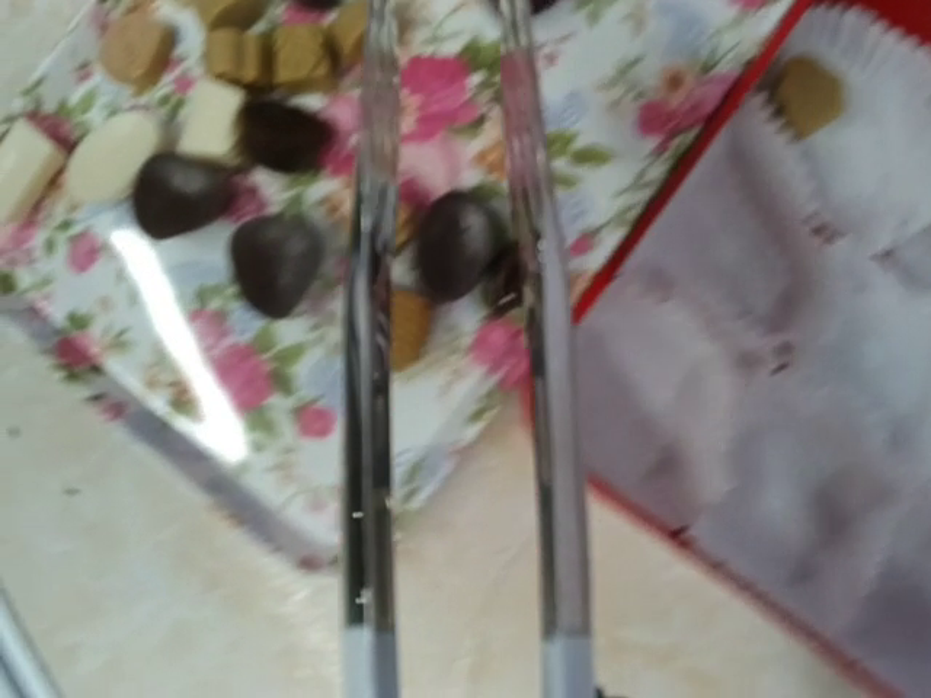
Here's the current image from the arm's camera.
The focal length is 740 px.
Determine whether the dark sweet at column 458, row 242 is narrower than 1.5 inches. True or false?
true
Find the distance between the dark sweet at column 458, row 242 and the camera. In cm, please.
22.6
